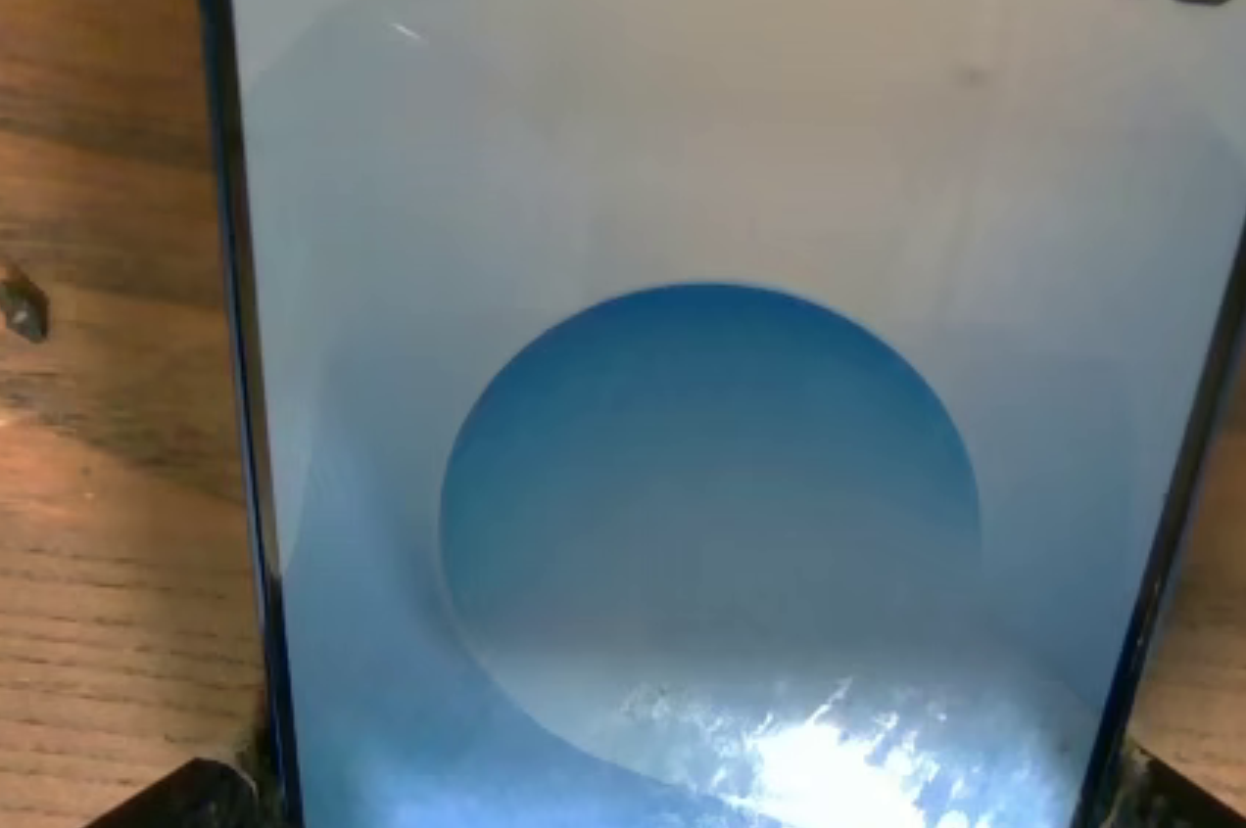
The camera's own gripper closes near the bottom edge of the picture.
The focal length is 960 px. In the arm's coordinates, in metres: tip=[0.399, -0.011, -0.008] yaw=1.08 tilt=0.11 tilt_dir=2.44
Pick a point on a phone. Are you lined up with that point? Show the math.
Phone: pixel (750, 224)
Spot straight below the gripper: (685, 796)
Error right in the image ≈ 0.005 m
Error up in the image ≈ 0.056 m
Image right, in the arm's axes = (cos(yaw), sin(yaw)) = (cos(1.08), sin(1.08)) = (0.471, 0.882)
Image up, in the arm's axes = (-sin(yaw), cos(yaw)) = (-0.882, 0.471)
Move = error right × image right + error up × image up = 0.005 × (0.471, 0.882) + 0.056 × (-0.882, 0.471) = (-0.047, 0.031) m
Target = tip + move = (0.399, -0.011) + (-0.047, 0.031) = (0.352, 0.020) m
Length of the move = √((-0.047)² + 0.031²) = 0.056 m
Lined up (within 0.02 m)? 0.056 ≥ 0.02, so no
